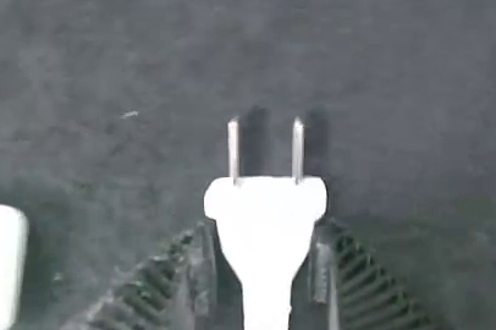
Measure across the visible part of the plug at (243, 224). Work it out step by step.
True size: about 2.3 cm
Endpoints: (205, 213), (310, 244)
Size in the image = sqrt((310 - 205)^2 + (244 - 213)^2) = 109 px
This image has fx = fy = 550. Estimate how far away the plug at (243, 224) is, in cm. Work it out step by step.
Distance from the camera = focal length * true size / size in the image = 550 * 2.3 / 109 = 11.6 cm
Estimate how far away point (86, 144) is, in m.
0.117
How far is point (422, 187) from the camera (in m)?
0.122
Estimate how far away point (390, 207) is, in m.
0.123
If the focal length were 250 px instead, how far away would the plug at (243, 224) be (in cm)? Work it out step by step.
Distance from the camera = focal length * true size / size in the image = 250 * 2.3 / 109 = 5.3 cm
